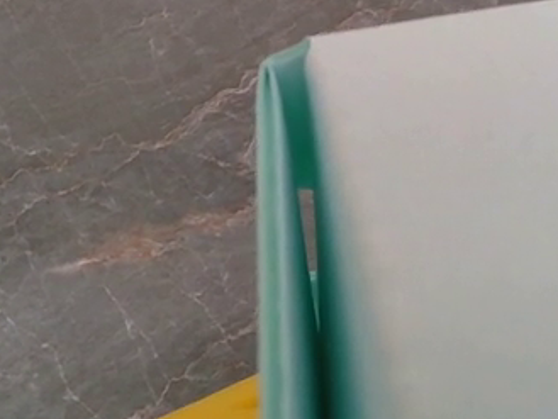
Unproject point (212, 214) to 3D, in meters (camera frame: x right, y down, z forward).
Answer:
(-0.021, 0.001, 0.218)

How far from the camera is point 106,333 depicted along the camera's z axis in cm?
20.8

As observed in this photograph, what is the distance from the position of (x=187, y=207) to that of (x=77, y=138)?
42mm

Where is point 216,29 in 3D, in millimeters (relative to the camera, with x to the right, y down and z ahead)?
(-22, -63, 232)

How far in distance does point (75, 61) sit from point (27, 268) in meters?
0.069

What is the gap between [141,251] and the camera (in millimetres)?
214

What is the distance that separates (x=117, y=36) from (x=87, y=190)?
0.178ft

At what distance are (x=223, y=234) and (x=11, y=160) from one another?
0.070m

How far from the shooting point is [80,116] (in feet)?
0.724

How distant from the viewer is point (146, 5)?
23.1cm

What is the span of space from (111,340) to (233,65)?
97mm

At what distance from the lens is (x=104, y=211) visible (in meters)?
0.215

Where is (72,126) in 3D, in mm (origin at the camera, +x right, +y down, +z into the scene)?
(-66, -27, 220)

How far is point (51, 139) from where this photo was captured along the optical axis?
0.715ft

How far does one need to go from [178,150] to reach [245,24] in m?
0.052

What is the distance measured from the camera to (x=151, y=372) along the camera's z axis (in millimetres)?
207

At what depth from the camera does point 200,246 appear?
8.50 inches

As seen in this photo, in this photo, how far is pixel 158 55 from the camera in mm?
228
